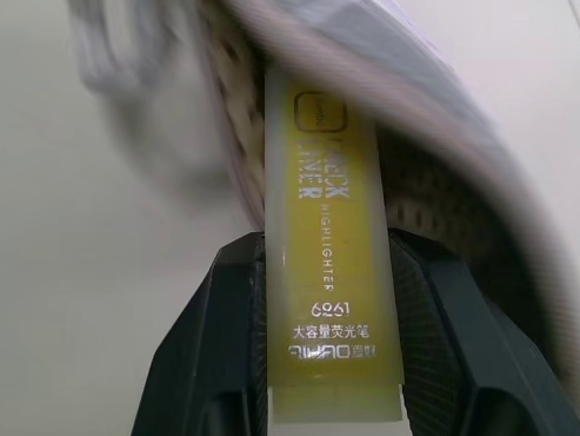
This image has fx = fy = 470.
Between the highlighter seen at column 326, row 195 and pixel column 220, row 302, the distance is 3.3 centimetres.
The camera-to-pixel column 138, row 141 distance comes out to 14.4 centimetres.
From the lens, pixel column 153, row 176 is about 14.4 centimetres away.
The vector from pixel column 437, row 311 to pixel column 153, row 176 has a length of 10.4 centimetres.
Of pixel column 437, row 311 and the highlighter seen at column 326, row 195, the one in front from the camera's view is pixel column 437, row 311.
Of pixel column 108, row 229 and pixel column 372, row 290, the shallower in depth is pixel column 372, row 290.
